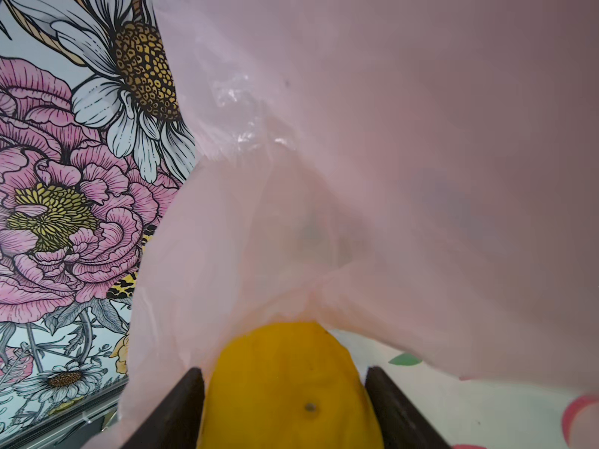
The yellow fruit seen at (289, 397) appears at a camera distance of 72mm.
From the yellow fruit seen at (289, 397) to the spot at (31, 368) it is 599mm.
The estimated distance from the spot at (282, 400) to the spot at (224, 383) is 19mm.
